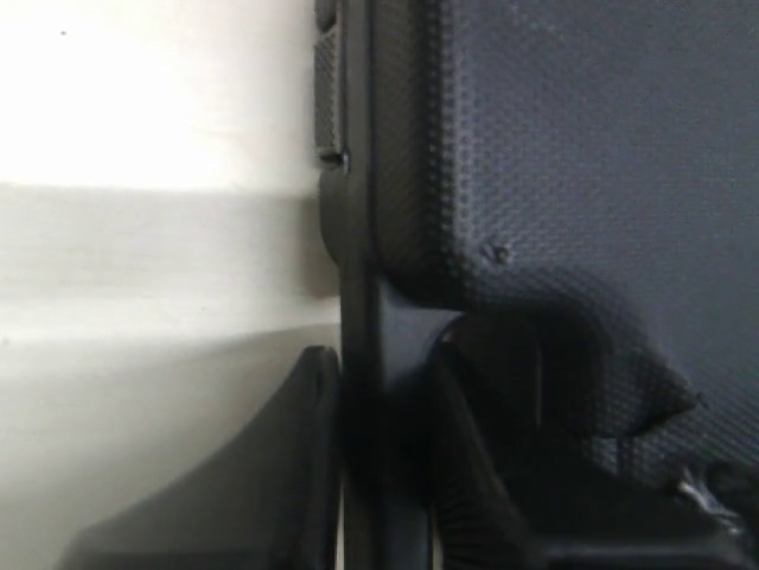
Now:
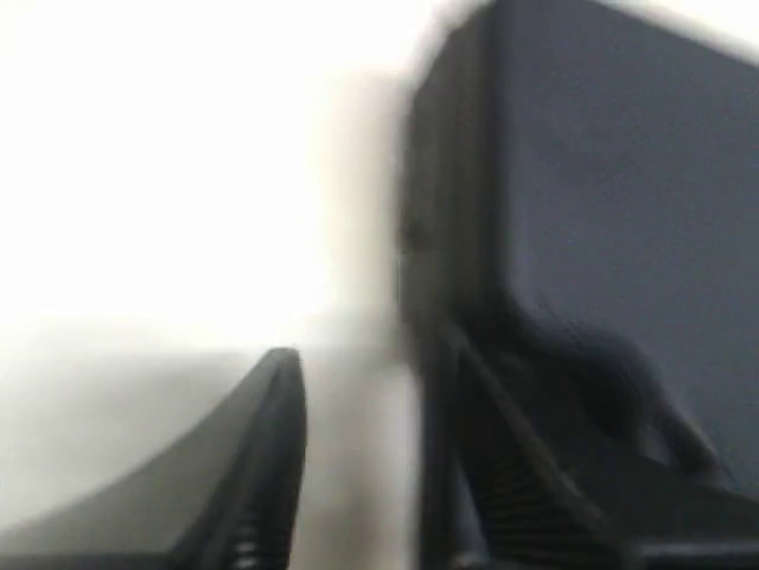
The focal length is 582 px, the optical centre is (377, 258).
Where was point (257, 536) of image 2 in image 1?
on the gripper
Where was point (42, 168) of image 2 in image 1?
out of view
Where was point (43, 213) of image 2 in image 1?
out of view
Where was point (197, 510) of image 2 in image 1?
on the gripper
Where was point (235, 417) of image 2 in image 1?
on the gripper
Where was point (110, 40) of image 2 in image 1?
out of view
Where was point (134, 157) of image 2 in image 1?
out of view
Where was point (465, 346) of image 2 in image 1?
on the gripper
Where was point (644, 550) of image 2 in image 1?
on the gripper
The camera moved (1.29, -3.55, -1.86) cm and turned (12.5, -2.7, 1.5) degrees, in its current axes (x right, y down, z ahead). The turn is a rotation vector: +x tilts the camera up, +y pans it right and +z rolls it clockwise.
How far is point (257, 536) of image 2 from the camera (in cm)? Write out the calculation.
In image 1: it moves with the camera, so can't triangulate
Depth ≈ 8.0 cm
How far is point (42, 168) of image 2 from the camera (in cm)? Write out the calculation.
In image 1: out of view, so can't triangulate
Depth ≈ 15.6 cm
